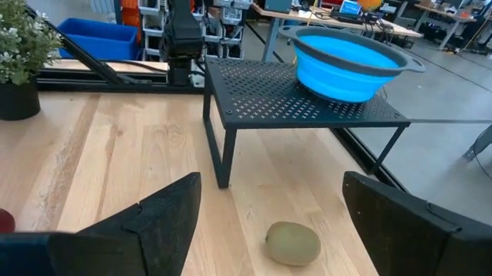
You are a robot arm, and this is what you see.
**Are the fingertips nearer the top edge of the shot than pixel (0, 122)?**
No.

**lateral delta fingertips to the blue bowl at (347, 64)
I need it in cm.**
Right 12.9 cm.

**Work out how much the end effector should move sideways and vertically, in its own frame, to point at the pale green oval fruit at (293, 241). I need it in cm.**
Right 4.7 cm, then down 17.2 cm.

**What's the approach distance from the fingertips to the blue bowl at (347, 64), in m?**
0.264 m.

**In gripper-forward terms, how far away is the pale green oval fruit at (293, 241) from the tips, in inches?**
5.8 in.

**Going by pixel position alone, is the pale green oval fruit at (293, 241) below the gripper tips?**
Yes.

